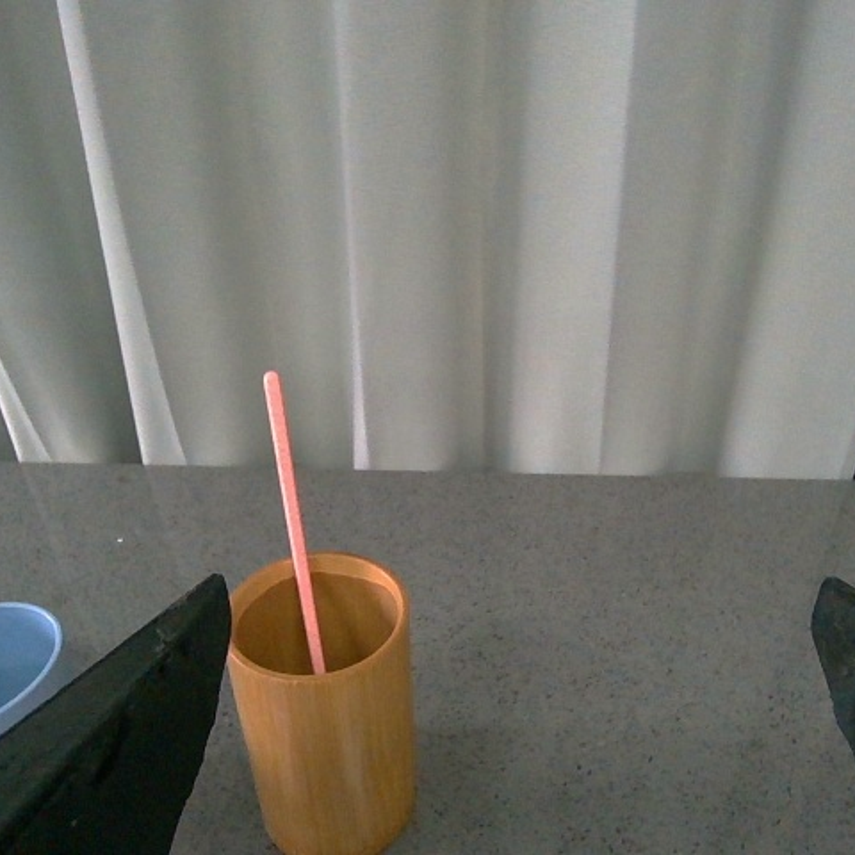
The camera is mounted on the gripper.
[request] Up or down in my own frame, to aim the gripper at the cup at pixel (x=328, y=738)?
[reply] Down.
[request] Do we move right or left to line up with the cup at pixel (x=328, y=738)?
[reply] Left.
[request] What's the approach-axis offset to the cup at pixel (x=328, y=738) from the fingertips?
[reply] 11.5 cm.
